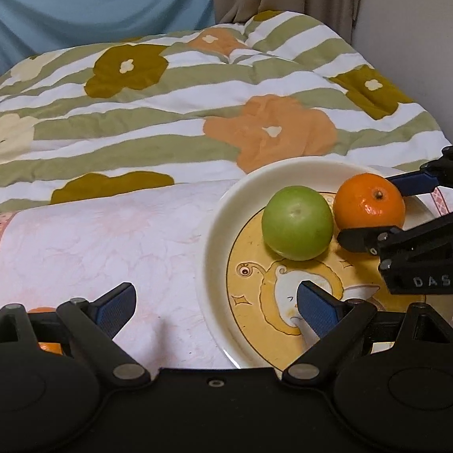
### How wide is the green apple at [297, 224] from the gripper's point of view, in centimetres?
5.0 cm.

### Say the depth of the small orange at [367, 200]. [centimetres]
19.4 cm.

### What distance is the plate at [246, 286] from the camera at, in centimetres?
20.6 cm.

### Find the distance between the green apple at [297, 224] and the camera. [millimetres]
189 mm.

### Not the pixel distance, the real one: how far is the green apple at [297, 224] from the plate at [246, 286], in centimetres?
5.7 cm.

